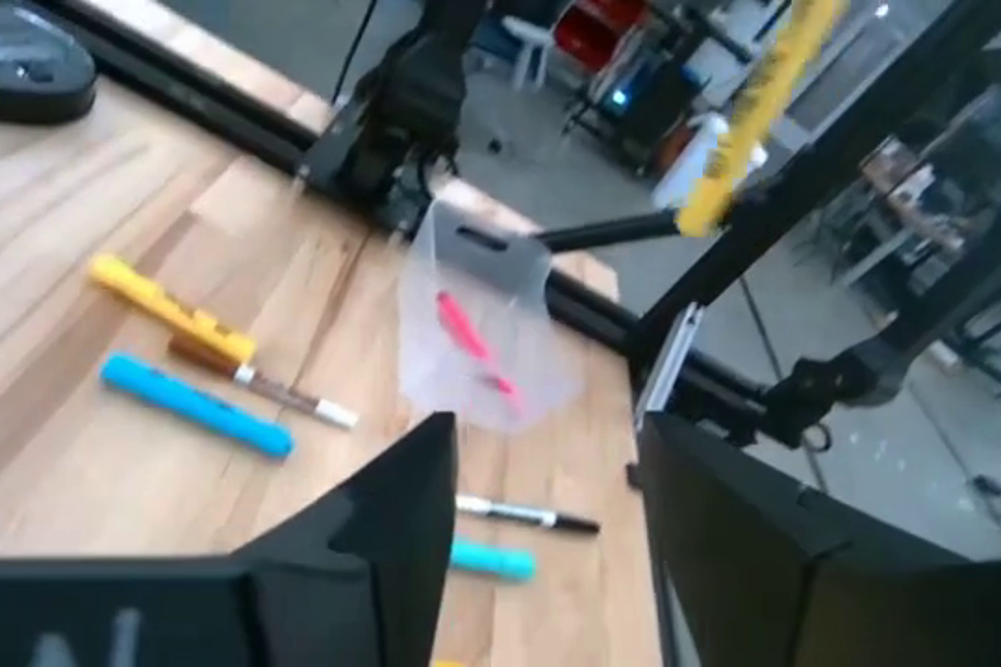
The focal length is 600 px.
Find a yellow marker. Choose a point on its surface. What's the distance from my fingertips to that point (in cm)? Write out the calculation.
Where the fingertips would meet: pixel (555, 443), depth ≈ 11.0 cm
Yellow marker: pixel (114, 275), depth ≈ 40.2 cm
Ahead = object depth - fingertip depth = 40.2 - 11.0 = 29.2 cm
Right of the fingertips ≈ -27.1 cm
Down from the fingertips ≈ -6.2 cm
Distance = sqrt(ahead^2 + right^2 + down^2) = sqrt(29.2^2 + (-27.1)^2 + (-6.2)^2) = 40.3 cm
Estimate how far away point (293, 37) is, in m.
2.658
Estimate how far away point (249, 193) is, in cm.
55.2
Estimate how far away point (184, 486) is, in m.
0.352
